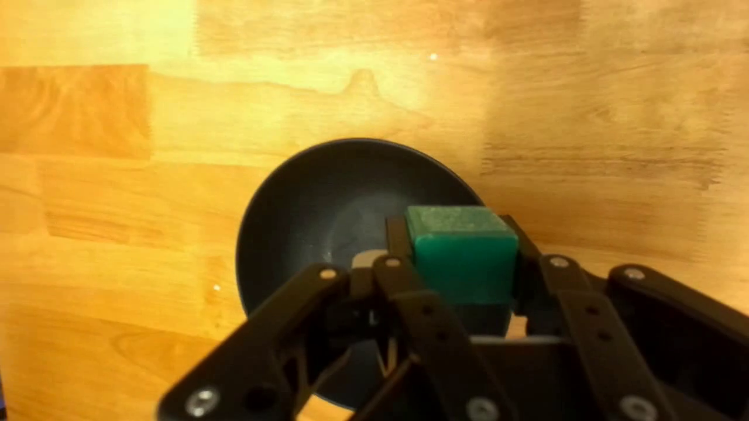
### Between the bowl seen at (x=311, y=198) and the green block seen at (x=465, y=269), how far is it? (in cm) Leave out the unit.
16.0

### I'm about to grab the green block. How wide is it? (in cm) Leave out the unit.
3.4

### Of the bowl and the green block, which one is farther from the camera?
bowl

